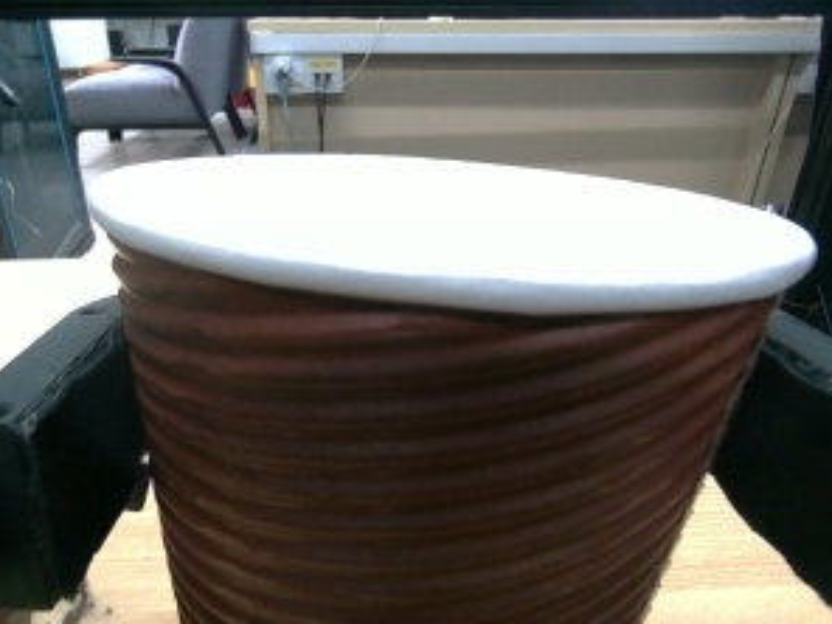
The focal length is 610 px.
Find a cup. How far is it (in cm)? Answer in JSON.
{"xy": [434, 414], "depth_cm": 5.3}
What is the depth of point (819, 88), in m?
1.05
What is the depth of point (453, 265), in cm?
4.9
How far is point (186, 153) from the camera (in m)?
3.09
